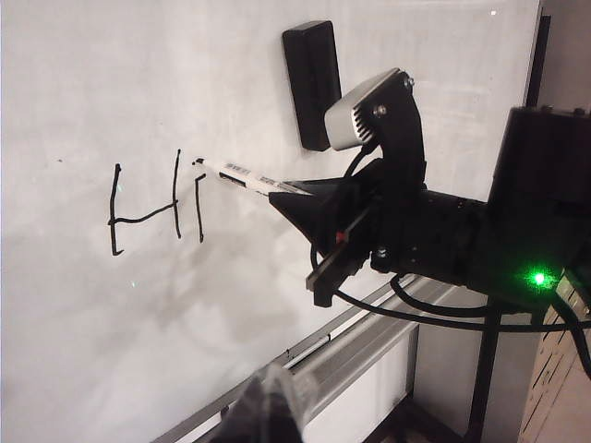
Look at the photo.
the whiteboard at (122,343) lateral offset from jaws = Left 149 millimeters
the marker lateral offset from jaws = Left 53 millimeters
the whiteboard forward offset from the fingertips along the gripper's pointing direction = 201 millimeters
the marker approach depth from fingertips = 267 millimeters
